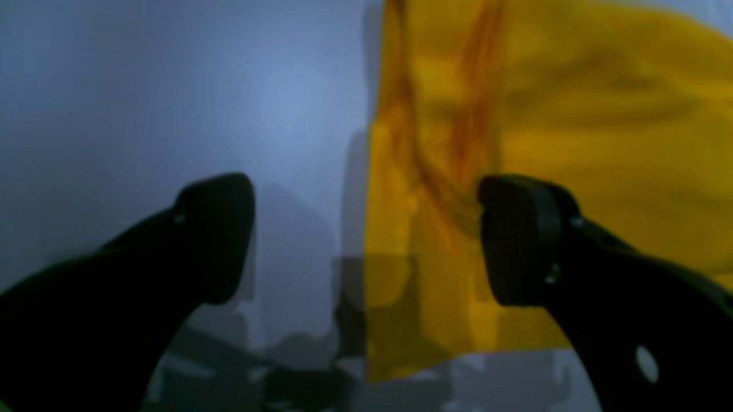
How far away from the viewer does the T-shirt located at (572, 115) sit?
Options: 58.1 centimetres | 26.8 centimetres | 12.3 centimetres
Answer:
12.3 centimetres
What's the depth of the spot at pixel (351, 17) in this frame?
Options: 6.0 centimetres | 12.6 centimetres
Answer:
12.6 centimetres
Q: distance between the spot at pixel (86, 66) and the T-shirt located at (572, 115)?
Options: 18.8 centimetres | 37.4 centimetres
Answer:
18.8 centimetres
